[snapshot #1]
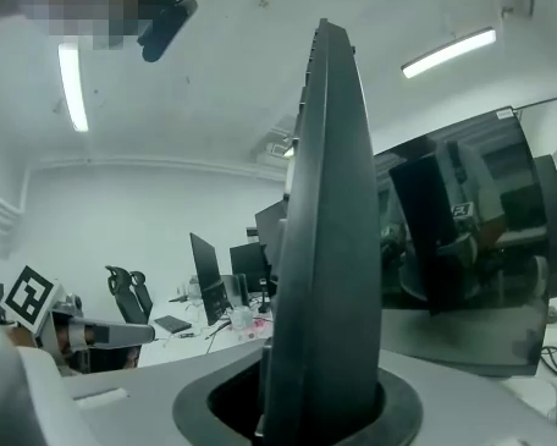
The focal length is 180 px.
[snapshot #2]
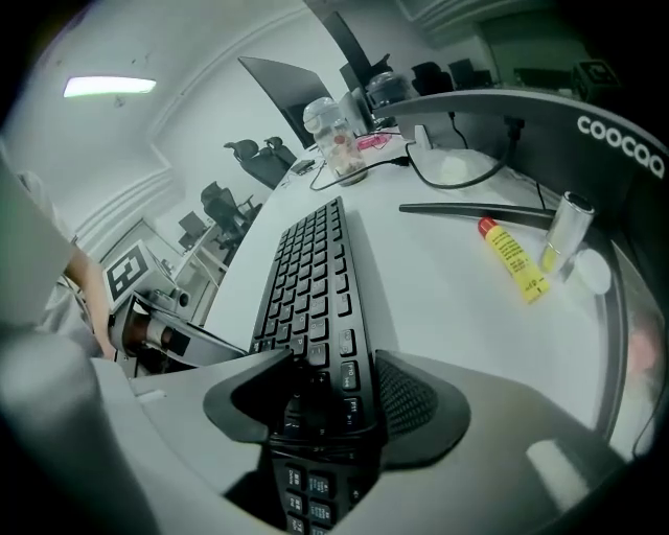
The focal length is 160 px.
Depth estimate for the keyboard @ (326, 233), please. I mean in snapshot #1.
0.06m.
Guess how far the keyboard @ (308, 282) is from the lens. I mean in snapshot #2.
0.15m.
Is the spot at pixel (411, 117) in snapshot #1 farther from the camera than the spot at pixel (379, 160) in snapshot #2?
Yep.
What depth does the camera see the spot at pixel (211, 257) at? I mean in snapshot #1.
1.00m.
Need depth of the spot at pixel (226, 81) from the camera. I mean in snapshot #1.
2.24m.
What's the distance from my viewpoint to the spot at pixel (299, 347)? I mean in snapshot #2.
0.12m.
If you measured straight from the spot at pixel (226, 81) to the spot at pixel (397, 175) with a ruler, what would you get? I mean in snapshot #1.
2.88m.
